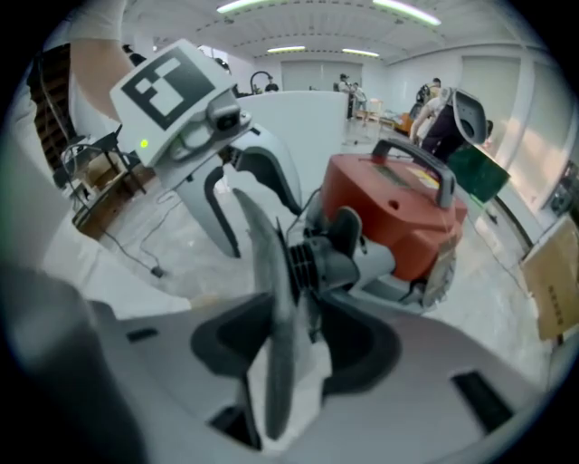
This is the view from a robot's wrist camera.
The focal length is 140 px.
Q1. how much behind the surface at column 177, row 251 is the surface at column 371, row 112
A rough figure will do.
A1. about 1210 millimetres

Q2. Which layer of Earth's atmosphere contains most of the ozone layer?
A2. The stratosphere

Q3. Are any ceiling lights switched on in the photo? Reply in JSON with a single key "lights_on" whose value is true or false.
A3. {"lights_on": true}

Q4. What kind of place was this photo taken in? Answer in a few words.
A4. An indoor workshop or lab

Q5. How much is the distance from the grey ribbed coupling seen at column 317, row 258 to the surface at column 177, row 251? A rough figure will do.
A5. about 850 millimetres

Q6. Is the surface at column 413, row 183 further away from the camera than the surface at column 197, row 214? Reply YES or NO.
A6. YES

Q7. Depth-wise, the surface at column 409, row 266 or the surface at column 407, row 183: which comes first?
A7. the surface at column 409, row 266

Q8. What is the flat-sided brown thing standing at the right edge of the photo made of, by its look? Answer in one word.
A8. Cardboard

